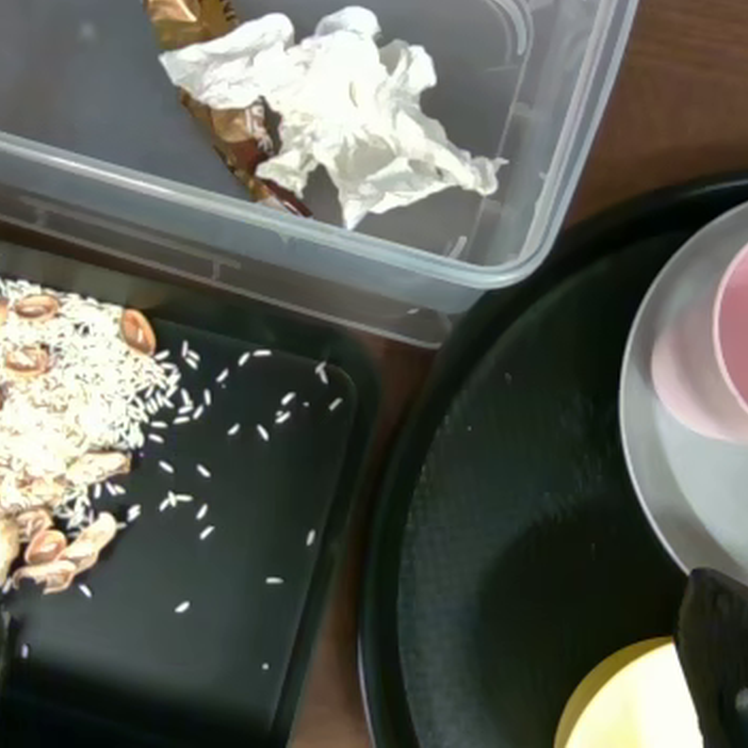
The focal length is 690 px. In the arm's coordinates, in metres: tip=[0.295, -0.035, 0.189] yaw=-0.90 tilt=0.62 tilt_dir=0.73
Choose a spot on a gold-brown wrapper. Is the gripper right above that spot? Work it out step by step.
Gold-brown wrapper: pixel (235, 133)
Going straight down, the gripper lands at: (365, 527)
Error right in the picture ≈ -0.055 m
Error up in the picture ≈ 0.160 m
Picture right, in the arm's axes = (cos(yaw), sin(yaw)) = (cos(-0.90), sin(-0.90)) = (0.622, -0.783)
Picture up, in the arm's axes = (-sin(yaw), cos(yaw)) = (0.783, 0.622)
Move = error right × picture right + error up × picture up = -0.055 × (0.622, -0.783) + 0.160 × (0.783, 0.622) = (0.091, 0.143) m
New position = tip + move = (0.295, -0.035) + (0.091, 0.143) = (0.386, 0.108) m
Distance to move = √(0.091² + 0.143²) = 0.169 m
Lined up (within 0.02 m)? 0.169 ≥ 0.02, so no
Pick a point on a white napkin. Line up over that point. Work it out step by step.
White napkin: pixel (339, 86)
Going straight down, the gripper lands at: (365, 527)
Error right in the picture ≈ -0.011 m
Error up in the picture ≈ 0.170 m
Picture right, in the arm's axes = (cos(yaw), sin(yaw)) = (cos(-0.90), sin(-0.90)) = (0.622, -0.783)
Picture up, in the arm's axes = (-sin(yaw), cos(yaw)) = (0.783, 0.622)
Move = error right × picture right + error up × picture up = -0.011 × (0.622, -0.783) + 0.170 × (0.783, 0.622) = (0.126, 0.114) m
New position = tip + move = (0.295, -0.035) + (0.126, 0.114) = (0.421, 0.079) m
Distance to move = √(0.126² + 0.114²) = 0.170 m
Lined up to begin with (within 0.02 m)? 0.170 ≥ 0.02, so no
